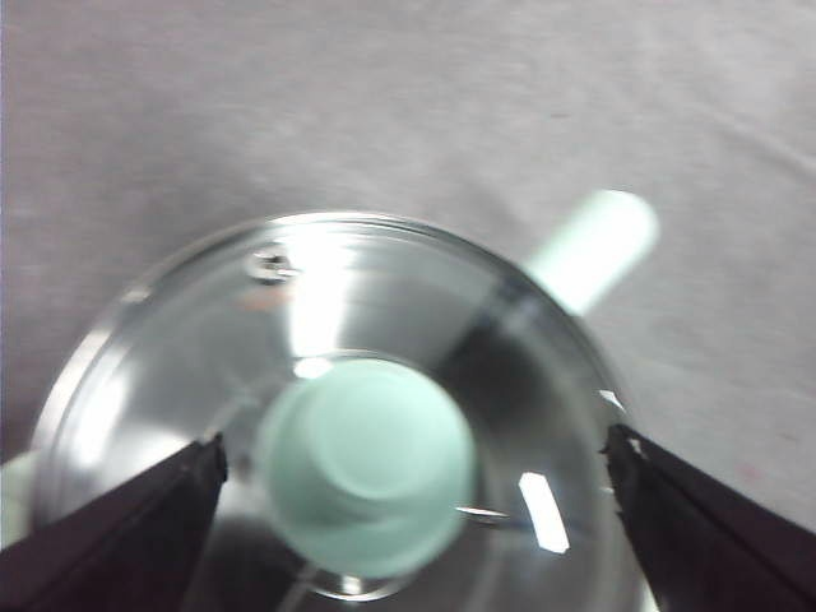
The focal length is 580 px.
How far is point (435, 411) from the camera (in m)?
0.124
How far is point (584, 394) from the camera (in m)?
0.176
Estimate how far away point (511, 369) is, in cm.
18.6
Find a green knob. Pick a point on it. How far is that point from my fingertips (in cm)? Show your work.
Where the fingertips would meet: at (422, 445), depth ≈ 12.3 cm
Green knob: at (366, 463), depth ≈ 11.4 cm
Forward = object depth − fingertip depth = 11.4 − 12.3 = -0.9 cm
Right of the fingertips ≈ -1.1 cm
Down from the fingertips ≈ 0.1 cm
Distance = √(forward² + right² + down²) = √((-0.9)² + (-1.1)² + 0.1²) = 1.4 cm
